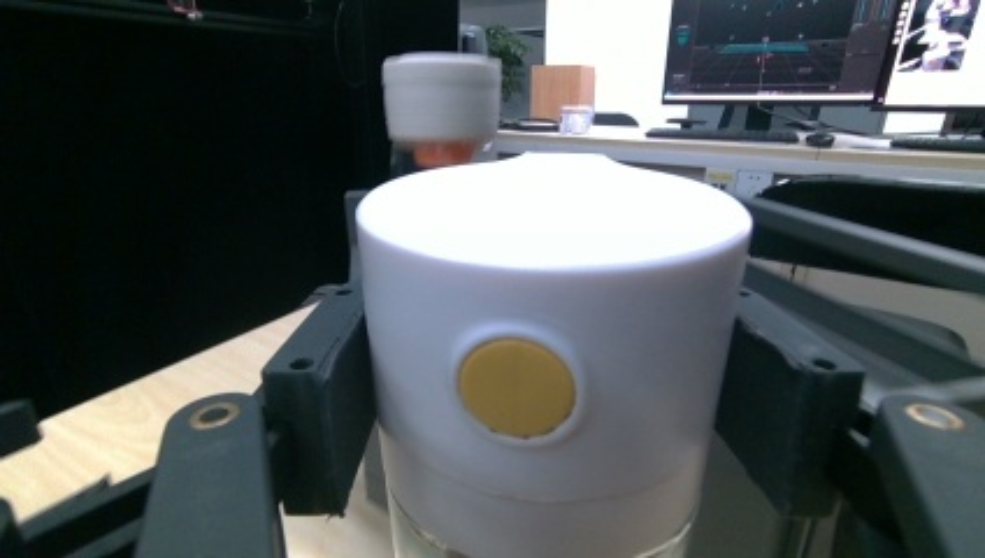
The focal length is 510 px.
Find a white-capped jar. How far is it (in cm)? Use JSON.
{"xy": [551, 349], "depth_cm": 6.2}
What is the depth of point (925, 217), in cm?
72.9
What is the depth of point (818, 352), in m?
0.073
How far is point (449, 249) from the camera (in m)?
0.063
